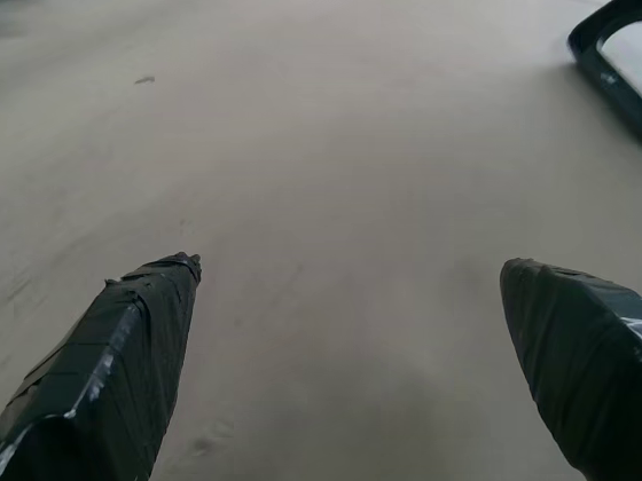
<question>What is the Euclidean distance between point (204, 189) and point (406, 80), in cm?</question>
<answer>about 10.2 cm</answer>
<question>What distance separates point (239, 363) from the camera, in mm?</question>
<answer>about 105 mm</answer>
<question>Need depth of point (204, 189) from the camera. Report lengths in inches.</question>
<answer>about 5.9 in</answer>
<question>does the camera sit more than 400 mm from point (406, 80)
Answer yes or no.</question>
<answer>no</answer>
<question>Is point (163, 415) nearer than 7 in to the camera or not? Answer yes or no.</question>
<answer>yes</answer>
